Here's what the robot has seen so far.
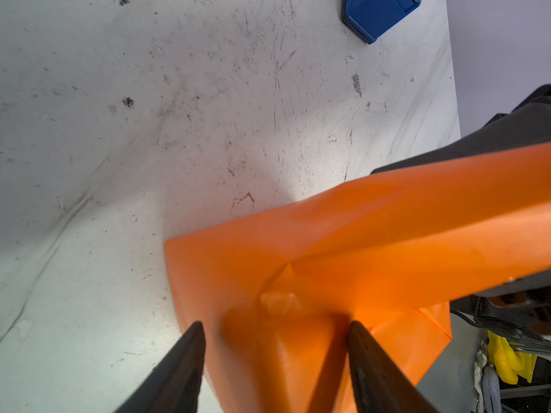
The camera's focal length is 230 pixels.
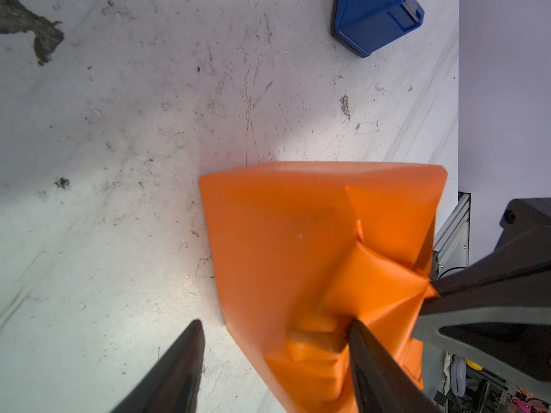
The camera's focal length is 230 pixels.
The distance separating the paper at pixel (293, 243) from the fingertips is 0.036 m.
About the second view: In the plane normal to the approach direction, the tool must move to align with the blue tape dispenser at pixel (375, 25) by 0.094 m to the right and 0.129 m up.
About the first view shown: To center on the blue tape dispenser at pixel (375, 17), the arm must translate right.
